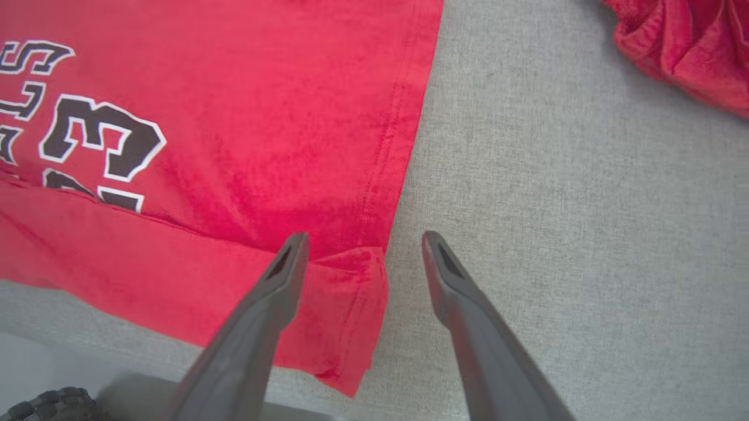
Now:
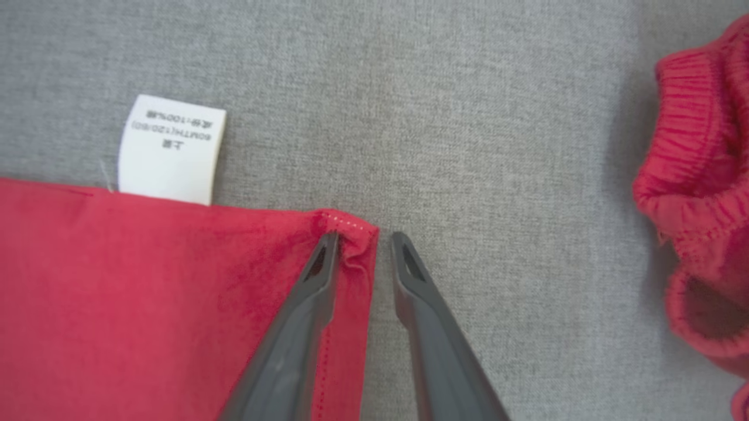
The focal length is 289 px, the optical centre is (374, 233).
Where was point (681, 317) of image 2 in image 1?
[623, 35]
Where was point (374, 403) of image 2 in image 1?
[436, 81]
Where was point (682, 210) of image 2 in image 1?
out of view
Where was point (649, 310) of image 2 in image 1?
[610, 57]
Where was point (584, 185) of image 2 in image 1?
out of view
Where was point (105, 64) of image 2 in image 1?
out of view
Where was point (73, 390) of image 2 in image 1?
[258, 62]
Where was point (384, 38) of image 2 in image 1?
out of view
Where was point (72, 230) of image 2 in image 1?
out of view
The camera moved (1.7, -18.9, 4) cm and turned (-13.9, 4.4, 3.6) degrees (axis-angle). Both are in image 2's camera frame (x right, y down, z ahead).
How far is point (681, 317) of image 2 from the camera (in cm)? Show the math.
Match in image 1: (623, 35)
Lens distortion: too large to triangulate
Depth by eye: about 9.6 cm
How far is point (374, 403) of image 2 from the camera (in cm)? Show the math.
Match in image 1: (436, 81)
Lens distortion: small
With the camera's turn undone = (436, 81) rotated by (13.9, -4.4, -3.6) degrees = (409, -25)
Disparity in y = -25 - 403 = -428 px
Pixels from centre = -25 - 233 = -258 px
Depth = (focal length * move down - pixels from centre * move ahead) / disparity = (289 * (-18.9) - (-258) * 4) / (-428) = (-5462.1 - (-1032)) / (-428) = -4430.1 / (-428) = 10.4 cm
